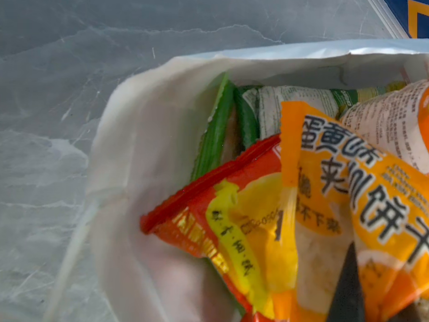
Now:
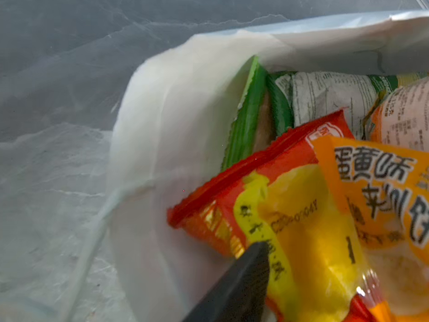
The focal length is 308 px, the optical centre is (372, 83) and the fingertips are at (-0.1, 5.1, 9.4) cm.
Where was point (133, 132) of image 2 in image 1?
[110, 145]
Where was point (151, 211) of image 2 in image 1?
[125, 219]
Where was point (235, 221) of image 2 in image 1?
[207, 225]
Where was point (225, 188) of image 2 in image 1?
[197, 196]
